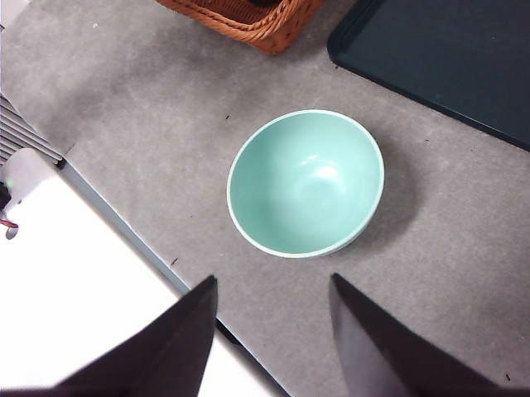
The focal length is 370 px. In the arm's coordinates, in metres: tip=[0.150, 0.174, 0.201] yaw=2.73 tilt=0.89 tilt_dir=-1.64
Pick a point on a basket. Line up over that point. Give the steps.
Basket: pixel (269, 28)
Going straight down, the gripper lands at: (363, 338)
Error right in the picture ≈ -0.048 m
Error up in the picture ≈ 0.258 m
Picture right, in the arm's axes = (cos(yaw), sin(yaw)) = (cos(2.73), sin(2.73)) = (-0.916, 0.400)
Picture up, in the arm's axes = (-sin(yaw), cos(yaw)) = (-0.400, -0.916)
Move = error right * picture right + error up * picture up = -0.048 * (-0.916, 0.400) + 0.258 * (-0.400, -0.916) = (-0.059, -0.256) m
Goal = tip + move = (0.150, 0.174) + (-0.059, -0.256) = (0.091, -0.082) m
Length of the move = sqrt((-0.059)^2 + (-0.256)^2) = 0.263 m
Already lined up (within 0.02 m)? 0.263 >= 0.02, so no
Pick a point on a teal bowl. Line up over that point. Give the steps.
Teal bowl: pixel (304, 189)
Going straight down, the gripper lands at: (363, 338)
Error right in the picture ≈ -0.039 m
Error up in the picture ≈ 0.124 m
Picture right, in the arm's axes = (cos(yaw), sin(yaw)) = (cos(2.73), sin(2.73)) = (-0.916, 0.400)
Picture up, in the arm's axes = (-sin(yaw), cos(yaw)) = (-0.400, -0.916)
Move = error right * picture right + error up * picture up = -0.039 * (-0.916, 0.400) + 0.124 * (-0.400, -0.916) = (-0.014, -0.129) m
Goal = tip + move = (0.150, 0.174) + (-0.014, -0.129) = (0.136, 0.045) m
Length of the move = sqrt((-0.014)^2 + (-0.129)^2) = 0.130 m
Already lined up (within 0.02 m)? 0.130 >= 0.02, so no
